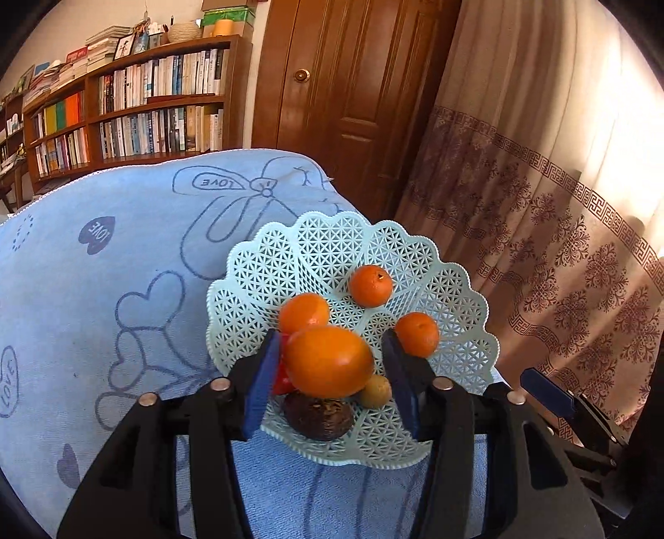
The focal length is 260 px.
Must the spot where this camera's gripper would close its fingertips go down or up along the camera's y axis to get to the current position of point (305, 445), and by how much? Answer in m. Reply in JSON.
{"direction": "down", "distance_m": 0.049}

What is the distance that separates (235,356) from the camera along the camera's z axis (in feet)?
0.470

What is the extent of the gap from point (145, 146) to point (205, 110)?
14.75 inches

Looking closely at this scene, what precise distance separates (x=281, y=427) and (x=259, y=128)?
1.260 metres

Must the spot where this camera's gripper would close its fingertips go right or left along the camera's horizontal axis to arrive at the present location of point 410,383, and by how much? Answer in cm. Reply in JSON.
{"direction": "right", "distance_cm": 2.8}

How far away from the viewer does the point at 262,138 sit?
1.095m

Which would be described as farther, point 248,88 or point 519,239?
point 248,88

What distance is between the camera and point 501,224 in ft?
2.162

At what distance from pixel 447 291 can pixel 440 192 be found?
0.817 meters

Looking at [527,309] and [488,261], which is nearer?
[527,309]

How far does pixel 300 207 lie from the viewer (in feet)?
1.039

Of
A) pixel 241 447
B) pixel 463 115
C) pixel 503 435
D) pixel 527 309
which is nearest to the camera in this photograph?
pixel 503 435

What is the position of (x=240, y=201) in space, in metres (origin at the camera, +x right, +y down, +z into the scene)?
(-0.112, -0.088, 0.299)

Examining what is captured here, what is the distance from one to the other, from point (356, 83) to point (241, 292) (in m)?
1.171

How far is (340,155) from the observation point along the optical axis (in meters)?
1.180

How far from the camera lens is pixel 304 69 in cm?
87.5

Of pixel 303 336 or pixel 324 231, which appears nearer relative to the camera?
pixel 303 336

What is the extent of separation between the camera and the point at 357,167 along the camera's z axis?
1.225m

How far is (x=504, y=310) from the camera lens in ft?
2.218

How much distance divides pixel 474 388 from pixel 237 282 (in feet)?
0.617

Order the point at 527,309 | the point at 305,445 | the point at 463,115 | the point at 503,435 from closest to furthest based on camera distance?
the point at 503,435, the point at 305,445, the point at 527,309, the point at 463,115

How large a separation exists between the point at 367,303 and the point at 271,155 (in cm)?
32.9

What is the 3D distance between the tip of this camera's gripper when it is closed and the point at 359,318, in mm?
97

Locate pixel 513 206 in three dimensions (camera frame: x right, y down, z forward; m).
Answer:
(0.547, -0.193, 0.596)

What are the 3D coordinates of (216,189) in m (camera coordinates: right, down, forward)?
(-0.163, -0.119, 0.333)

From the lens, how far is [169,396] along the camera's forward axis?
0.451 feet

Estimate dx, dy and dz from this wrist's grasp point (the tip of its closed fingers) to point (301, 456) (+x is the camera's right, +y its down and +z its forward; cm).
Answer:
(-1.8, 8.4, 0.1)
